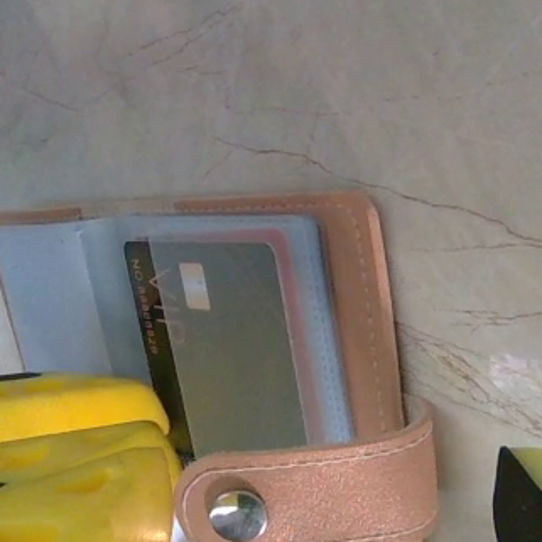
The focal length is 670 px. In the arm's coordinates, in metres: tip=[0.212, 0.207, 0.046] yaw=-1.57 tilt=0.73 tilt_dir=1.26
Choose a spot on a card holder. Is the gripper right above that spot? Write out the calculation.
Card holder: pixel (352, 498)
Spot straight below the gripper: (408, 427)
Gap right in the picture ≈ -0.005 m
Gap up in the picture ≈ -0.010 m
Picture right, in the arm's axes = (cos(yaw), sin(yaw)) = (cos(-1.57), sin(-1.57)) = (0.001, -1.000)
Picture up, in the arm's axes = (-sin(yaw), cos(yaw)) = (1.000, 0.001)
Move = gap right × picture right + gap up × picture up = -0.005 × (0.001, -1.000) + (-0.010) × (1.000, 0.001) = (-0.010, 0.005) m
New position = tip + move = (0.212, 0.207) + (-0.010, 0.005) = (0.202, 0.212) m
Length of the move = √((-0.010)² + 0.005²) = 0.011 m
Lined up (within 0.02 m)? 0.011 < 0.02, so yes
